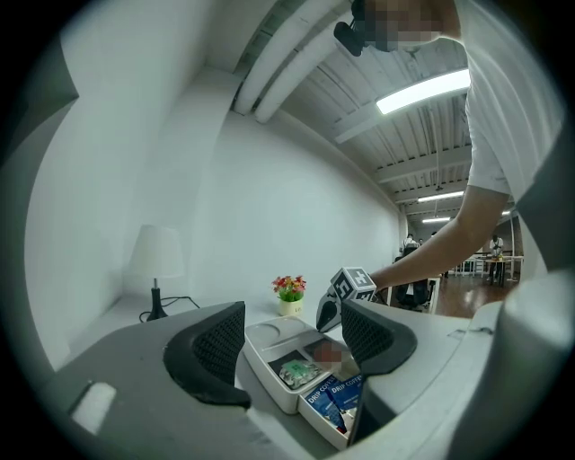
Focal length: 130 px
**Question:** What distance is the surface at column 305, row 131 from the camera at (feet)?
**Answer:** 5 ft

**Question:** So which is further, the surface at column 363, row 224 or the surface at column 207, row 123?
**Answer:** The surface at column 363, row 224

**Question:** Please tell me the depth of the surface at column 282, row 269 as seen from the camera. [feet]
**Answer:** 4 ft

